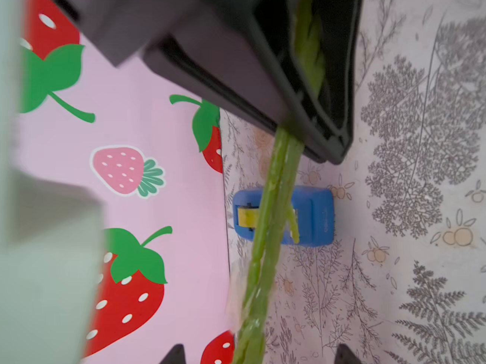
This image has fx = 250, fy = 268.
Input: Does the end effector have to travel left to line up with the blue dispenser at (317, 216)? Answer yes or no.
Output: No
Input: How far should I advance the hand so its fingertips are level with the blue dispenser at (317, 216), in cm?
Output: 13.8cm
